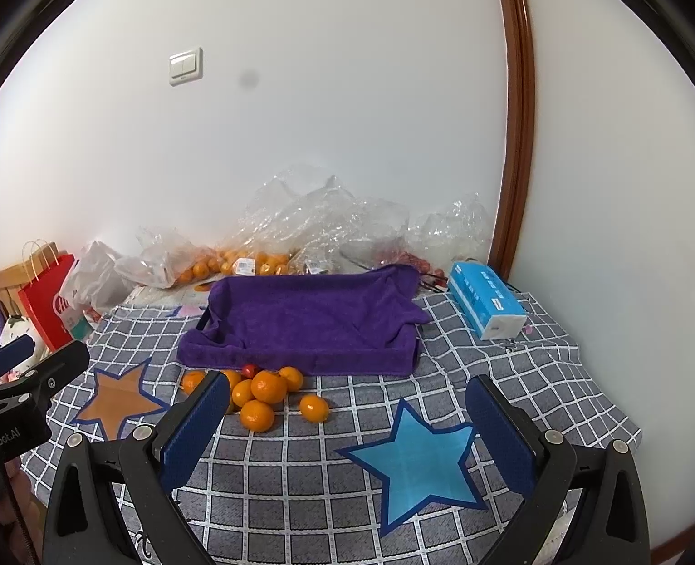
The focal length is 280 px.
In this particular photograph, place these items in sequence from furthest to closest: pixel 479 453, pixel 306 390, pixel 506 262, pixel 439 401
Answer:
pixel 506 262 → pixel 306 390 → pixel 439 401 → pixel 479 453

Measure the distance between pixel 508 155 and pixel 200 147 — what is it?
0.736 m

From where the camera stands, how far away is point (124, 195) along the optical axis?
1.787 ft

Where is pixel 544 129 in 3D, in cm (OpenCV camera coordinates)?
(44.9, -35.8, 45.2)

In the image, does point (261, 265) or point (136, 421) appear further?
point (261, 265)

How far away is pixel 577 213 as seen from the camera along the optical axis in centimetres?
40.7

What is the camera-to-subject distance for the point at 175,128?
0.489 metres

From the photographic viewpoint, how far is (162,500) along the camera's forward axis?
3.8 cm

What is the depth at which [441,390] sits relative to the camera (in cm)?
32.3

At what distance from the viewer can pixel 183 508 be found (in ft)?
0.589

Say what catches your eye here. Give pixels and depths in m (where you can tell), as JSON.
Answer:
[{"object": "purple towel", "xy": [315, 322], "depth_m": 0.455}, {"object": "blue star", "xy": [422, 460], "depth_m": 0.248}, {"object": "blue tissue pack", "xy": [487, 306], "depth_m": 0.395}, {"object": "small red fruit", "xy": [249, 370]}]

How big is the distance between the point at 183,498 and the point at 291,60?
29.57 inches

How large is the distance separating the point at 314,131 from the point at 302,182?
0.119 m

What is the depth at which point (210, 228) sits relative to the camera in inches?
24.65

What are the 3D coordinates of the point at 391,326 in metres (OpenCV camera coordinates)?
(0.068, 0.066, 0.421)

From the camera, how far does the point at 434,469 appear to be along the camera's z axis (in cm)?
23.7

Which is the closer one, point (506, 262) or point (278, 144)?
point (278, 144)

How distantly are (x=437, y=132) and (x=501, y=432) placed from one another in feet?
2.097
